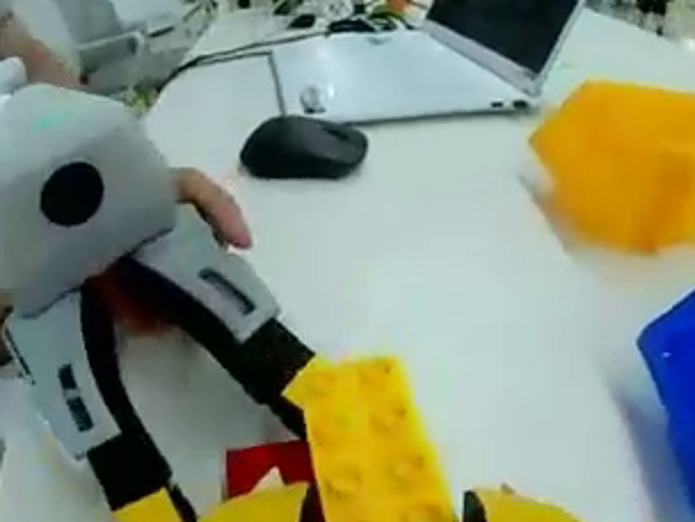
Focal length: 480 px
Input: What length does the mouse at 284,145 have? Reply in plain English.
Output: Measured along its longest side, the mouse at 284,145 is about 9 centimeters.
Input: Which sits closer to the camera, the yellow block at 376,470 or the mouse at 284,145, in this frame? Reply in plain English.
Output: The yellow block at 376,470 and the mouse at 284,145 differ in depth, and the closer of them is the yellow block.
